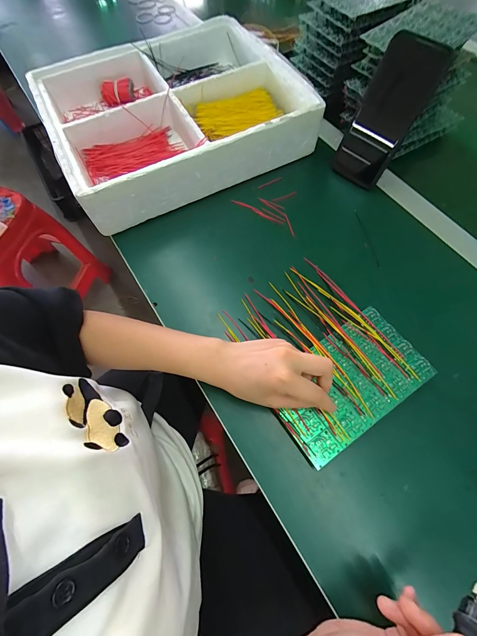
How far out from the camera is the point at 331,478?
29.5 cm

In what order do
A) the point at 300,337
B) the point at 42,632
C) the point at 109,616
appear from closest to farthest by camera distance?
the point at 42,632 < the point at 109,616 < the point at 300,337

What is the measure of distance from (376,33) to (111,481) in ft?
1.985

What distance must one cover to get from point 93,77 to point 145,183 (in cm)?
31.9

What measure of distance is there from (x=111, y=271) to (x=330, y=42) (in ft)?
3.823

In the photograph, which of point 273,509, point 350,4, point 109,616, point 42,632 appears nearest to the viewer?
point 42,632

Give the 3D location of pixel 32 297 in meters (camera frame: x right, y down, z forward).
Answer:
(-0.214, -0.022, 0.297)

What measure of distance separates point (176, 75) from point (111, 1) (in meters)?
0.486

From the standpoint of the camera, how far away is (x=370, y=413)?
30.6 centimetres

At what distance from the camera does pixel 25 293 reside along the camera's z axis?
293 mm

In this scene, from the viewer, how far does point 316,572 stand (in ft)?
0.882

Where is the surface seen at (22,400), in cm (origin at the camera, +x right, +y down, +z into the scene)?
(-14.7, 5.6, 19.4)

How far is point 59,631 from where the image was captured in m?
0.146

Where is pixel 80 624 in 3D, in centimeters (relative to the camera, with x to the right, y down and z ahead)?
(-8.5, 16.4, 15.3)

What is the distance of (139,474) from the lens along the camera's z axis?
228 mm

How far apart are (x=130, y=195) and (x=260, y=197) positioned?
19.5cm

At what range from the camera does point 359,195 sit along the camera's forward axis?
0.449 meters

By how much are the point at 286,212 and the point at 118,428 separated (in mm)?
364

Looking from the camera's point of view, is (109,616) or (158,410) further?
(158,410)

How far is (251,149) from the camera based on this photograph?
0.416 m

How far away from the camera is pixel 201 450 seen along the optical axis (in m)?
0.563

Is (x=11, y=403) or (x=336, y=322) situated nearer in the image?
(x=11, y=403)

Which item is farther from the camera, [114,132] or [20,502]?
[114,132]
